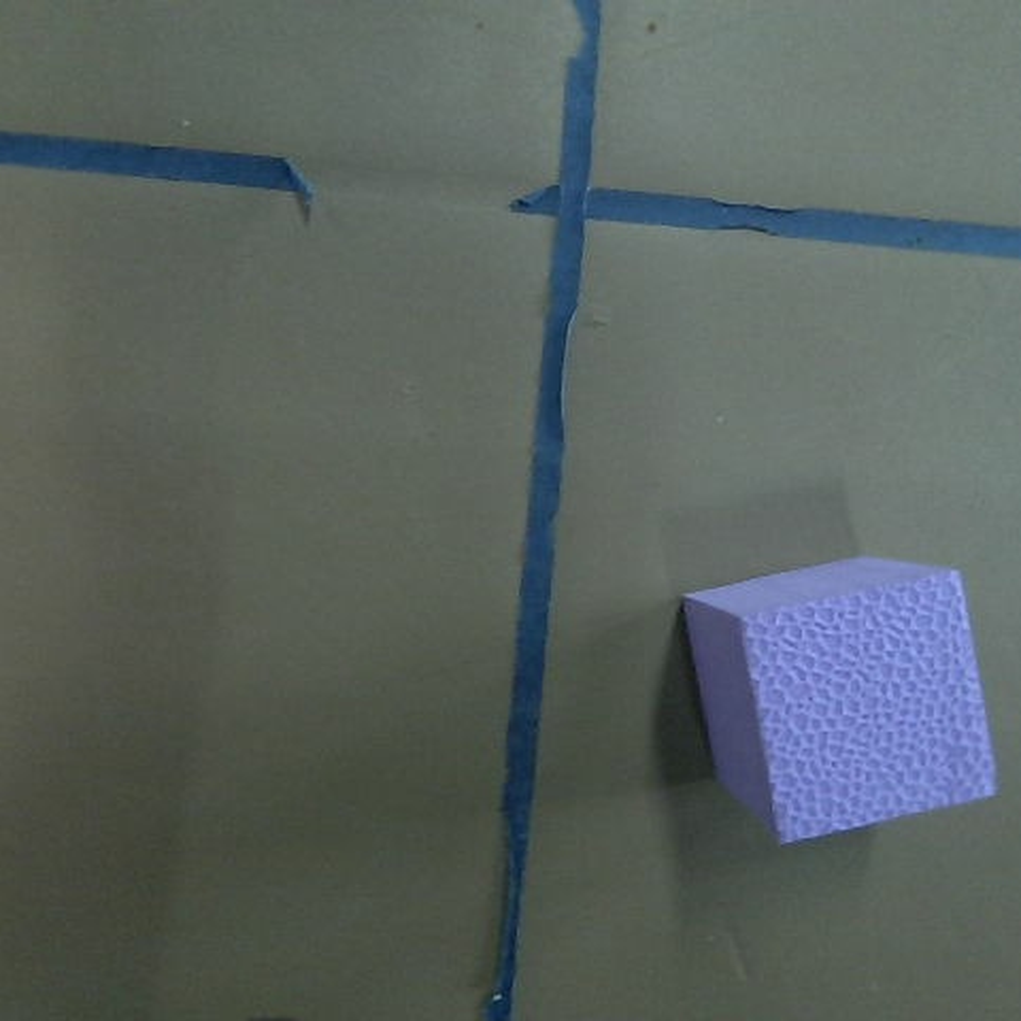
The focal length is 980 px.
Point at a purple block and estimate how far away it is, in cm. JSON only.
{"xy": [837, 668], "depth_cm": 25.7}
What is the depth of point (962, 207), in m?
0.320
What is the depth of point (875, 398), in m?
0.318
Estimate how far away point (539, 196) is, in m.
0.311
